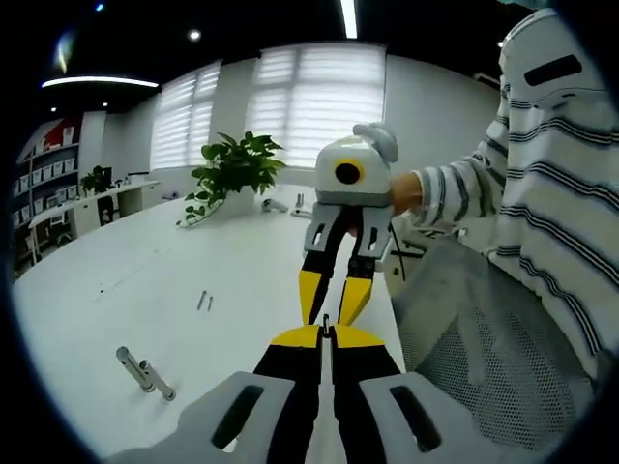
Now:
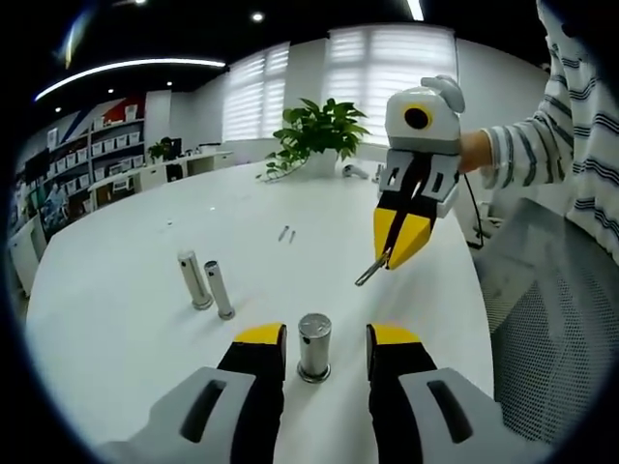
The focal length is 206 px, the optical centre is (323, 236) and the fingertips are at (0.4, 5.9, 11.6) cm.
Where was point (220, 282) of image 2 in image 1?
[154, 377]
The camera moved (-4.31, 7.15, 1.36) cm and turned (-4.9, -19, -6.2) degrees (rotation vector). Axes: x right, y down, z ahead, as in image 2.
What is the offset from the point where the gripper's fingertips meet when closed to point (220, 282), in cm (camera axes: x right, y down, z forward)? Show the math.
In image 1: (154, 377)
Lens distortion: too large to triangulate
Depth by eye ~ 16.3 cm
Right of the camera ~ -9.2 cm
Down from the camera ~ 4.1 cm
From the fingertips = (right, down, depth) - fingertips = (-9.2, 4.1, 16.3) - (0.4, 5.9, 11.6) = (-9.6, -1.8, 4.7) cm
Between the fingers? no
